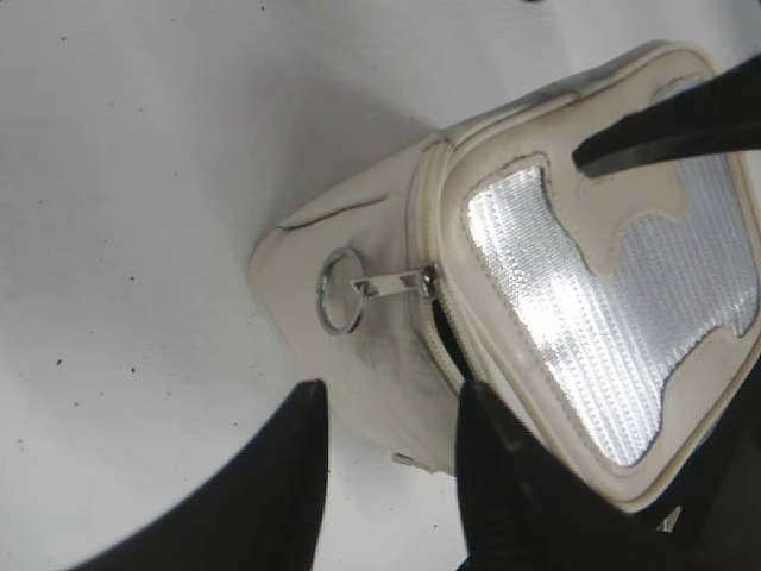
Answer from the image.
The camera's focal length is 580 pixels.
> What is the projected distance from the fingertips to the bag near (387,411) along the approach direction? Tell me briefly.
About 3 in.
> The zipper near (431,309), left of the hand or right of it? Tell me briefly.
Hmm, right.
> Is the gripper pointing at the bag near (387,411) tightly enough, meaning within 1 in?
Nope.
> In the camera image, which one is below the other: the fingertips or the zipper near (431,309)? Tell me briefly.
The fingertips appear below the zipper near (431,309) in the camera image.
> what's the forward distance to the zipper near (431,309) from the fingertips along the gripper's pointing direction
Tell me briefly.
Estimated 2 in.
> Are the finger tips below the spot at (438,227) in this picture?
Yep.
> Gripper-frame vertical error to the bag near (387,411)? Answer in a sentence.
Move the gripper 2 in down.
